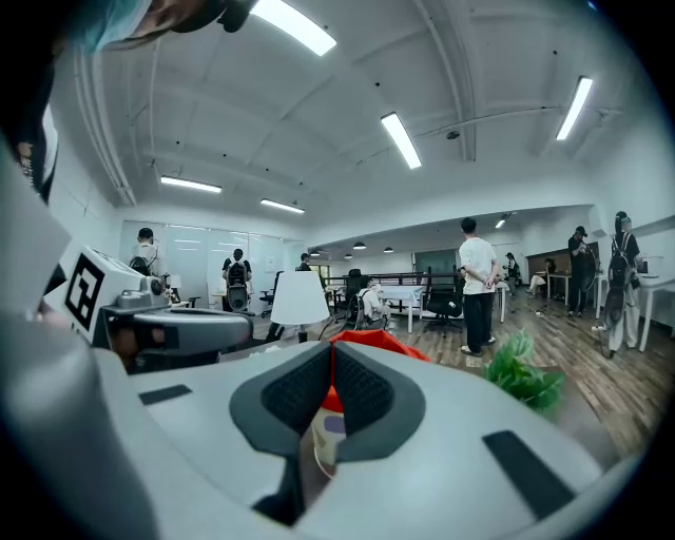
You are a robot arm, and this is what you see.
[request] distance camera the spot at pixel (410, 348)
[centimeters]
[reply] 23.1
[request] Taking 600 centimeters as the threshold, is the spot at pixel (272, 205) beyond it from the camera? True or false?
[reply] false
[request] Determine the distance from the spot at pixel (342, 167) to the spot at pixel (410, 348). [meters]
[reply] 4.174
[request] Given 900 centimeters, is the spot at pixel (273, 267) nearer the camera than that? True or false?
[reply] true
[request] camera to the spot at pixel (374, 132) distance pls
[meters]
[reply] 2.434
